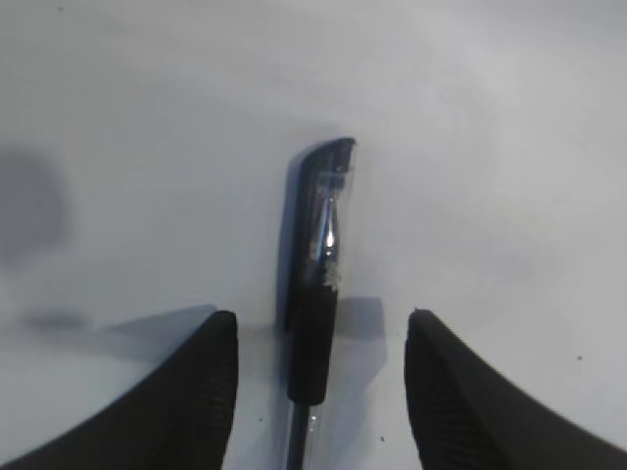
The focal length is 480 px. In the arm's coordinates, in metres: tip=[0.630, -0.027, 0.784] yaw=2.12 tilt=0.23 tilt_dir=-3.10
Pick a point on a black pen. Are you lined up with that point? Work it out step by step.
Black pen: at (318, 284)
Spot straight below the gripper: (323, 344)
Error right in the image: about -0.001 m
Error up in the image: about 0.015 m
Image right, in the arm's axes = (cos(yaw), sin(yaw)) = (cos(2.12), sin(2.12)) = (-0.522, 0.853)
Image up, in the arm's axes = (-sin(yaw), cos(yaw)) = (-0.853, -0.522)
Move = error right * image right + error up * image up = -0.001 * (-0.522, 0.853) + 0.015 * (-0.853, -0.522) = (-0.012, -0.009) m
Target = tip + move = (0.630, -0.027) + (-0.012, -0.009) = (0.618, -0.036) m
Length of the move = sqrt((-0.012)^2 + (-0.009)^2) = 0.015 m
Lined up (within 0.02 m)? 0.015 < 0.02, so yes
